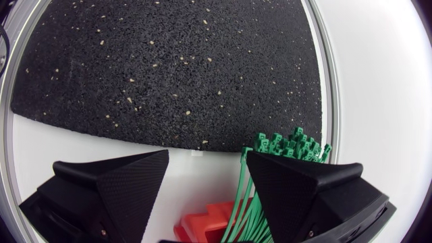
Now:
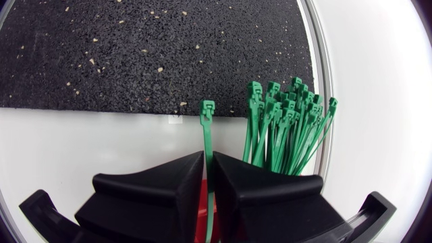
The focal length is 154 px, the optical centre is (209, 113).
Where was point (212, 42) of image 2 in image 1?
[232, 88]
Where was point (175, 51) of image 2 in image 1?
[201, 97]
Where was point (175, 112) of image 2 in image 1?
[198, 148]
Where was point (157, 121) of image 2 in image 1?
[182, 153]
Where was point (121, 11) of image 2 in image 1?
[154, 54]
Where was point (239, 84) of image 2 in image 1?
[252, 125]
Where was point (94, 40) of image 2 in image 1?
[131, 80]
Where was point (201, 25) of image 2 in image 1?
[223, 72]
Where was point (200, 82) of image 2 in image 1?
[220, 124]
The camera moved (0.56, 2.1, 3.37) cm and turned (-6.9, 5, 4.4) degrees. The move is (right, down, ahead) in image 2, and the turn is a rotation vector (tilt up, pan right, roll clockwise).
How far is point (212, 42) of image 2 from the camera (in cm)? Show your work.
Same point in image 1: (232, 88)
Lens distortion: too large to triangulate
Depth: about 15.6 cm
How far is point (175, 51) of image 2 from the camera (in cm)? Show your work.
Same point in image 1: (201, 97)
Lens distortion: too large to triangulate
Depth: about 13.5 cm
